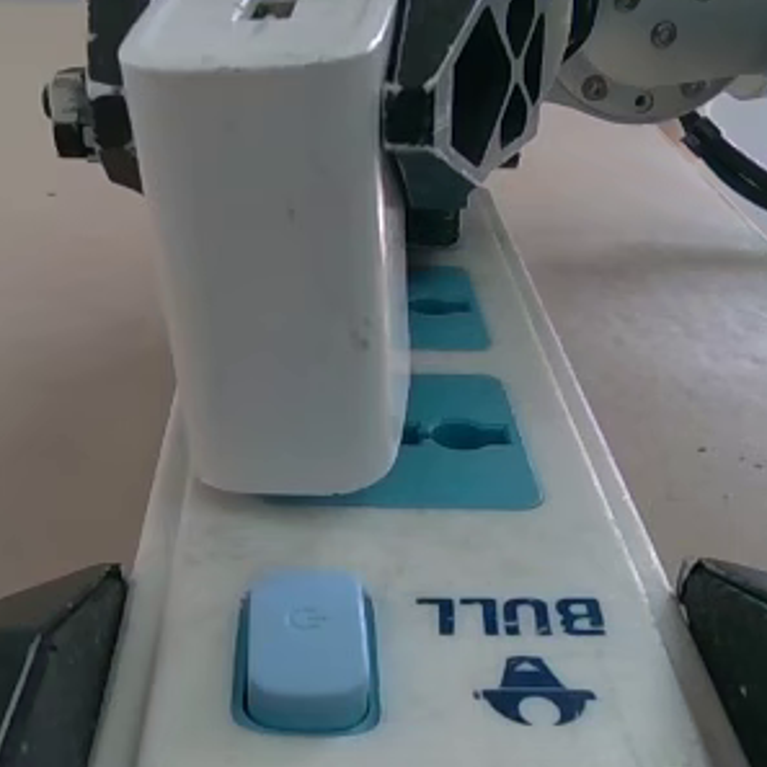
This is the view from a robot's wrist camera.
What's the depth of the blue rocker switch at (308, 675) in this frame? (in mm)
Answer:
91
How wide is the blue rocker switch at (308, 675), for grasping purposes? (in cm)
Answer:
1.2
